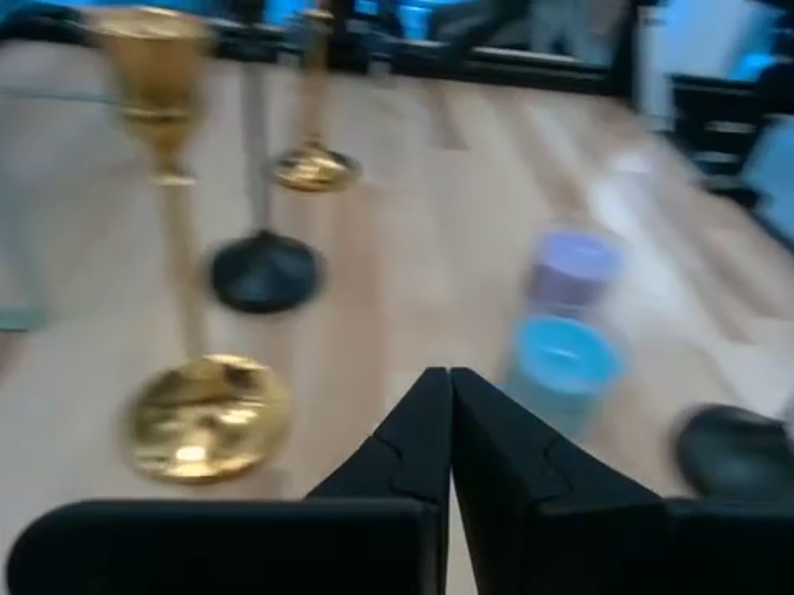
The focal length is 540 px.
Does the end effector need a leftward or rightward shift to align with the black stemmed holder at [263, 271]? Answer: left
Does the end effector need a leftward or rightward shift to align with the gold holder at [205, 420]? Answer: left
Going by the picture from the wrist, should the gripper shift up or shift down to point at the gold holder at [205, 420]? Answer: down
What forward distance along the approach axis separates the fingertips from the black stemmed holder at [263, 271]? [mm] Roughly is fine. Number only. Answer: 199
